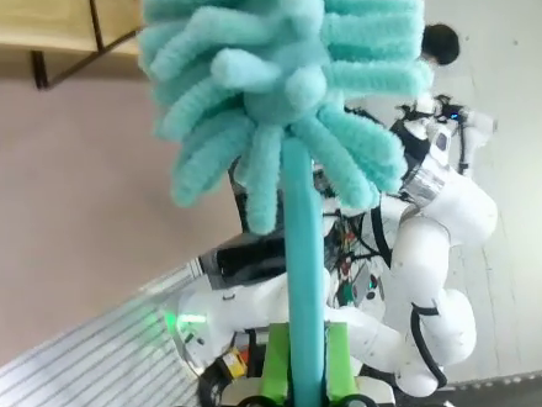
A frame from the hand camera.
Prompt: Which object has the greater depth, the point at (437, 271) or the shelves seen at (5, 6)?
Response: the point at (437, 271)

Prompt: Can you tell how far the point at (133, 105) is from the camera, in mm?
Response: around 955 mm

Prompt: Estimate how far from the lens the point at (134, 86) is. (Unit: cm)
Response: around 96.9 cm

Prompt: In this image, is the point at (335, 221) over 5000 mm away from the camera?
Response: no

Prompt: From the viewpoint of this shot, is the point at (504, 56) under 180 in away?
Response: yes

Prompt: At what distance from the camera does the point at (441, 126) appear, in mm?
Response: around 688 mm

